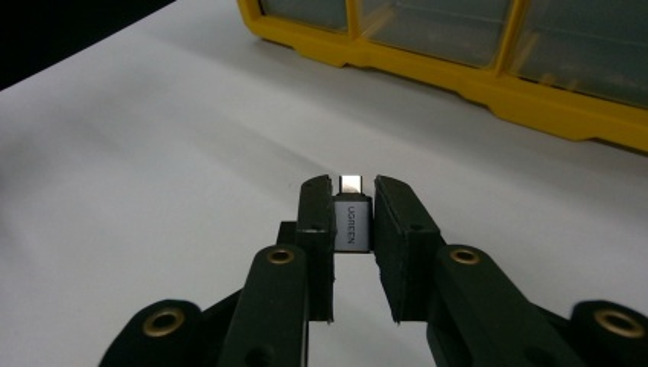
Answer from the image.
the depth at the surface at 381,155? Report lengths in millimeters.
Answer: 226 mm or so.
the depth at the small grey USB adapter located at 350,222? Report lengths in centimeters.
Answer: Depth: 10.2 cm.
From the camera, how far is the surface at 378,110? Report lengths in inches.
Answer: 10.0 in, roughly.
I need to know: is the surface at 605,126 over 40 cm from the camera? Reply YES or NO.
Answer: NO
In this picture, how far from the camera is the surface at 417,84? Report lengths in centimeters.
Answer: Its depth is about 26.7 cm.
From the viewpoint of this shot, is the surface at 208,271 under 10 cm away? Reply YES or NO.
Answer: NO
